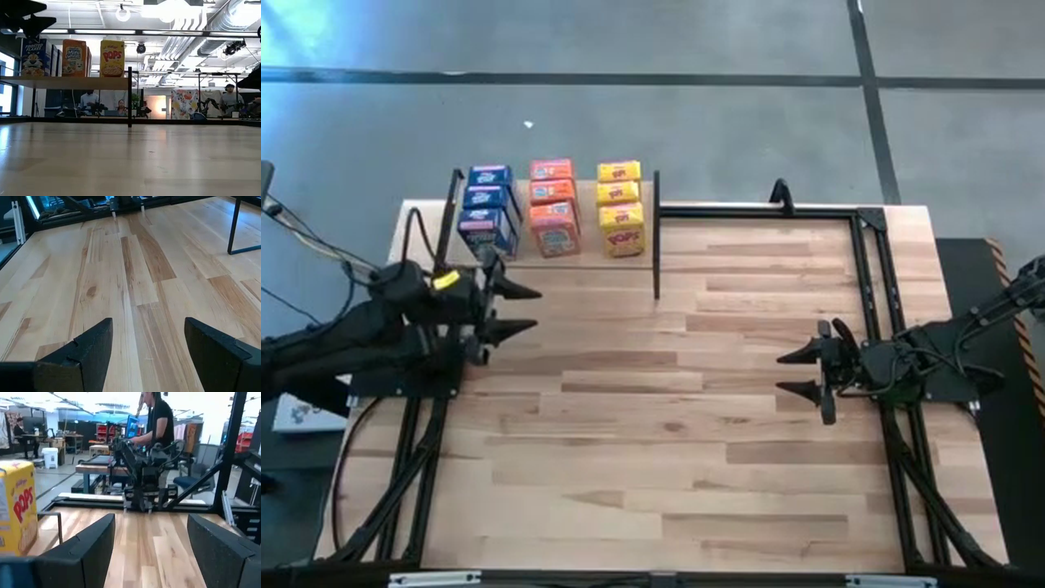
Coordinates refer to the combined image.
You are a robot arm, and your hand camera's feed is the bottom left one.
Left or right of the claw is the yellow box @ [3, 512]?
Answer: left
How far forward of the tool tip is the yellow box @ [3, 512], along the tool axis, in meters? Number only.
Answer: 0.081
